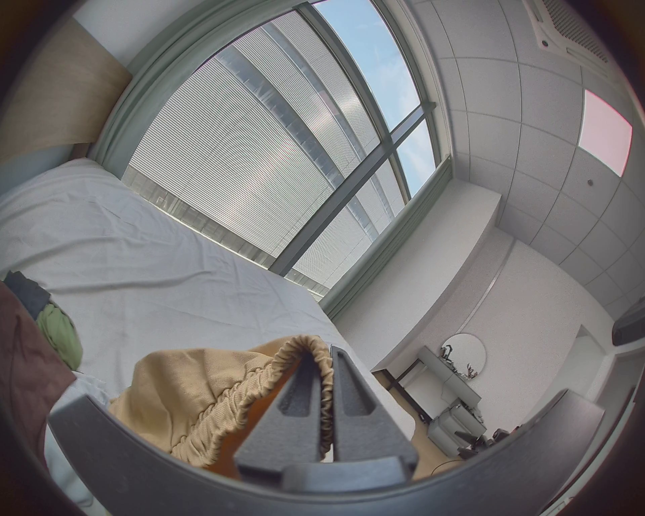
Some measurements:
**Is the surface at (328, 131) more distant from the camera than 52 cm? Return a boolean.**
True

**Is the surface at (307, 220) more distant from the camera than 80 cm? Return a boolean.**
True

**Is the surface at (205, 320) more distant from the camera than 31 cm? Return a boolean.**
True

**Is the surface at (196, 227) more distant from the camera than 81 cm? Return a boolean.**
True

